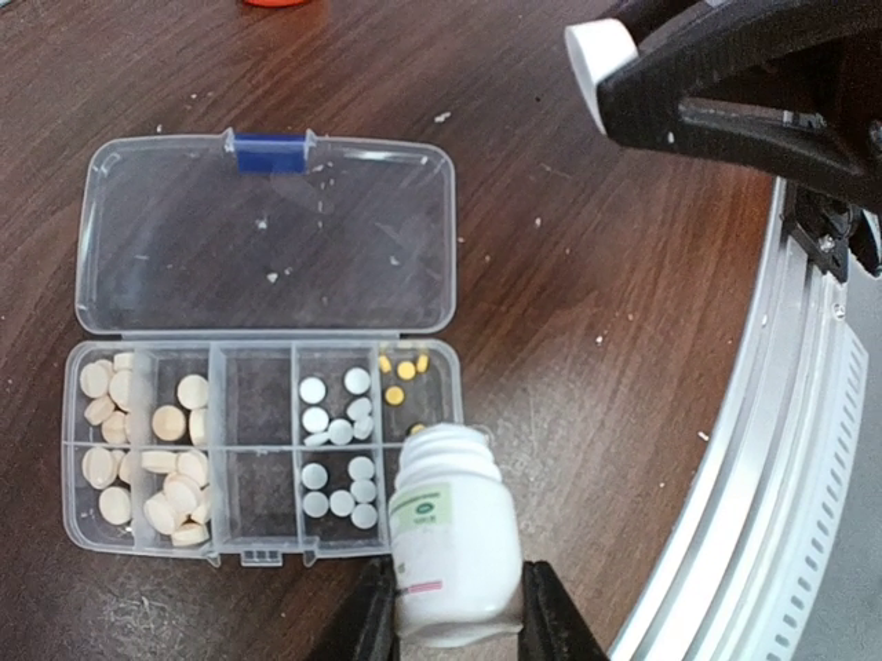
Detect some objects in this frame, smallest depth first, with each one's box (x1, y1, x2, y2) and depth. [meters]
- beige pill: [143, 493, 186, 536]; 0.112 m
- beige pill: [81, 446, 117, 490]; 0.114 m
- beige pill: [99, 486, 131, 526]; 0.114 m
- beige pill: [176, 450, 209, 487]; 0.117 m
- beige pill: [84, 395, 116, 427]; 0.118 m
- beige pill: [152, 405, 187, 442]; 0.127 m
- beige pill: [176, 375, 208, 410]; 0.132 m
- white round pill: [302, 492, 329, 518]; 0.136 m
- white round pill: [329, 490, 356, 518]; 0.138 m
- white round pill: [302, 463, 328, 490]; 0.138 m
- white round pill: [351, 504, 379, 530]; 0.139 m
- white round pill: [350, 479, 378, 504]; 0.141 m
- white round pill: [302, 406, 329, 434]; 0.143 m
- white round pill: [347, 456, 375, 481]; 0.143 m
- white round pill: [299, 376, 327, 405]; 0.145 m
- white round pill: [345, 368, 371, 395]; 0.149 m
- small yellow pill: [384, 386, 405, 406]; 0.152 m
- clear plastic pill organizer: [61, 129, 463, 566]; 0.152 m
- small yellow pill: [397, 361, 416, 381]; 0.155 m

